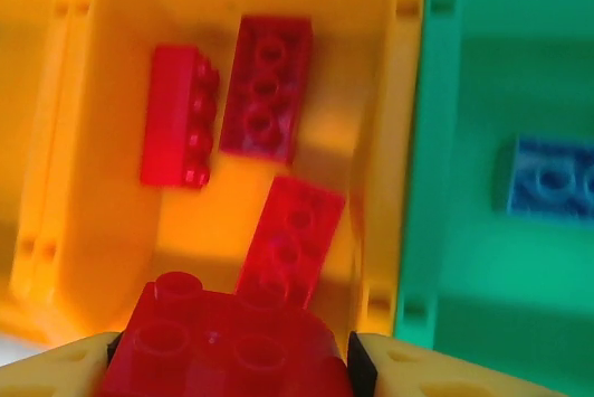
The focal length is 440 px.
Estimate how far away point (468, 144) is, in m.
0.19
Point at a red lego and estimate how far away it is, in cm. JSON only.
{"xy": [232, 375], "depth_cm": 7.4}
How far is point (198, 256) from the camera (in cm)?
22.1
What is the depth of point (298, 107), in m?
0.20
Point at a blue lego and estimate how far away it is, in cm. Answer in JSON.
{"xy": [549, 177], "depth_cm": 16.8}
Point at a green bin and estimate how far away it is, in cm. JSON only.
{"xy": [433, 140], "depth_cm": 12.6}
